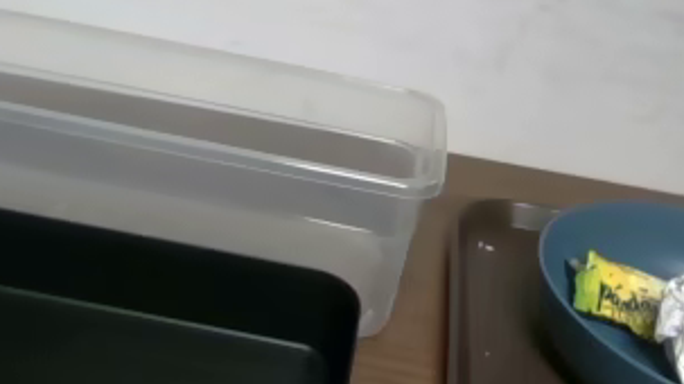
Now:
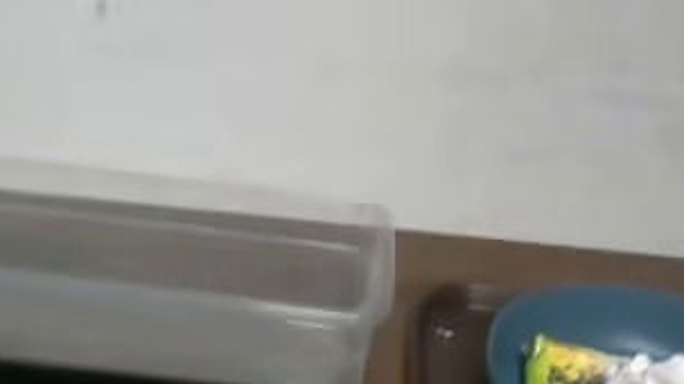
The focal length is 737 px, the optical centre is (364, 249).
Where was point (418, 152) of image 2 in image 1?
[466, 66]
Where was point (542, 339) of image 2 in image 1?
[593, 257]
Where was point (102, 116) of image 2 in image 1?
[135, 2]
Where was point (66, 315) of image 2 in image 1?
[87, 164]
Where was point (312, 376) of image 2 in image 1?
[350, 256]
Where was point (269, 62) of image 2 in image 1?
out of view
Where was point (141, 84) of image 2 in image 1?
out of view
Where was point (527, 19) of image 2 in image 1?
out of view
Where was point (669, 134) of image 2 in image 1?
out of view
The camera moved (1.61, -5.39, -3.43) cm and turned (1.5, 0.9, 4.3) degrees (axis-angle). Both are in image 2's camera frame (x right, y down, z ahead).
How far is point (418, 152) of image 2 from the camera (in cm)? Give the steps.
In image 1: (466, 66)
Lens distortion: small
Without the rotation = (466, 66) rotated by (-1.5, -0.9, -4.3) degrees = (440, 80)
Shift in y = 80 - 152 = -72 px
Pixels from centre = 80 - 249 = -169 px
Depth = (focal length × move down - pixels from centre × move ahead) / shift = (737 × (-5.39) - (-169) × (-3.43)) / (-72) = (-3972.43 - 579.67) / (-72) = -4552.1 / (-72) = 63.2 cm
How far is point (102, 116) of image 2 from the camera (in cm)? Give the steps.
In image 1: (135, 2)
Lens distortion: small
Without the rotation = (135, 2) rotated by (-1.5, -0.9, -4.3) degrees = (107, 40)
Shift in y = 40 - 116 = -76 px
Pixels from centre = 40 - 249 = -209 px
Depth = (focal length × move down - pixels from centre × move ahead) / shift = (737 × (-5.39) - (-209) × (-3.43)) / (-76) = (-3972.43 - 716.87) / (-76) = -4689.3 / (-76) = 61.7 cm
